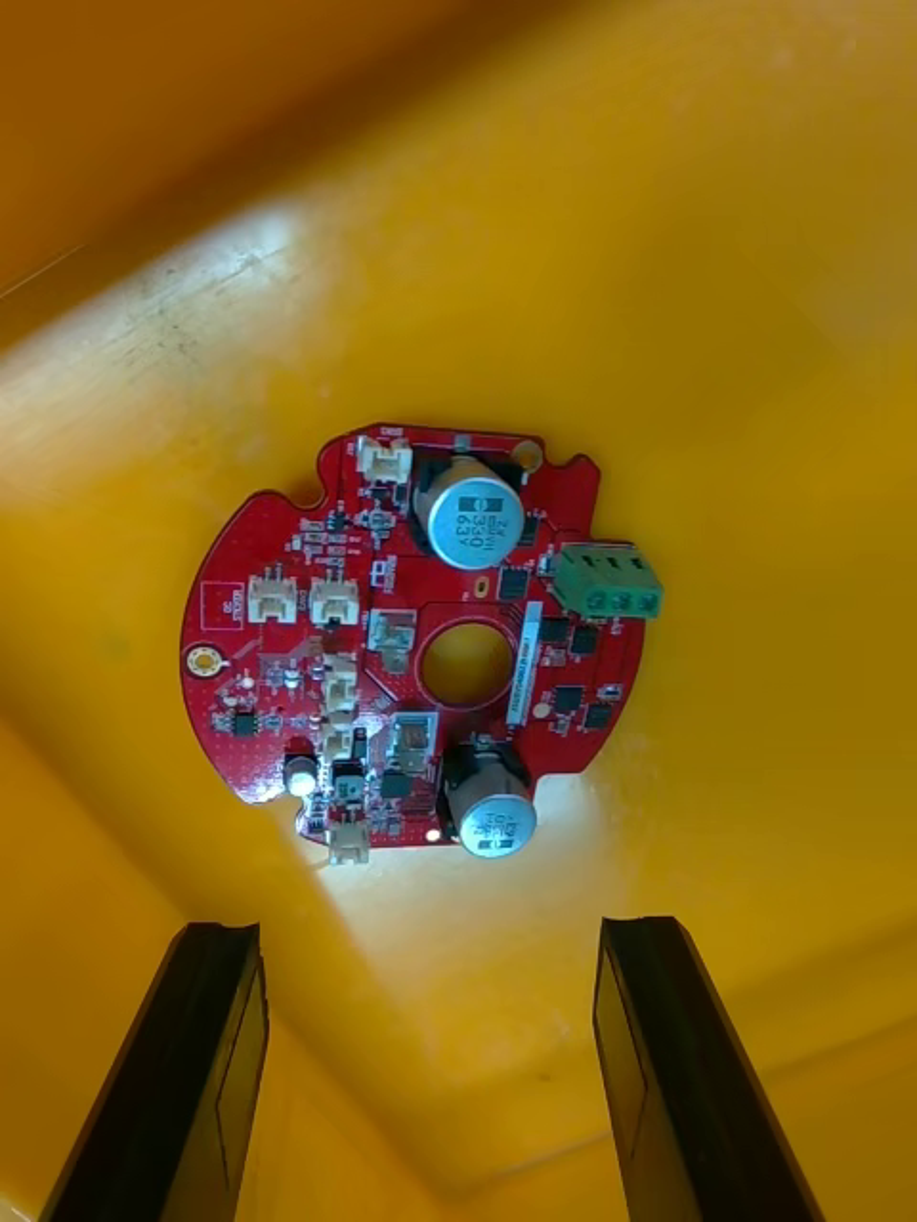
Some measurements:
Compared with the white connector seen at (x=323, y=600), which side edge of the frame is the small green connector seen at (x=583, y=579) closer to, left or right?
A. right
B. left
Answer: A
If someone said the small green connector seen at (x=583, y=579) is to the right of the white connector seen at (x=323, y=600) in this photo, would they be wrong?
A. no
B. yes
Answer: A
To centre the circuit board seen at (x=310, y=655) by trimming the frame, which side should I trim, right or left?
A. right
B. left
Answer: A
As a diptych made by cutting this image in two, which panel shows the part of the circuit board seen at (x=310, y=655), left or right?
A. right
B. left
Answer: B
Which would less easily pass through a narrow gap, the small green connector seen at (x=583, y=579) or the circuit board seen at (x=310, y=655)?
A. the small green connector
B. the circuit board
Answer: B
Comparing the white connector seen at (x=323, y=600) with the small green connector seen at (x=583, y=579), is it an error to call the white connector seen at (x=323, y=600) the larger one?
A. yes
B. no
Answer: A
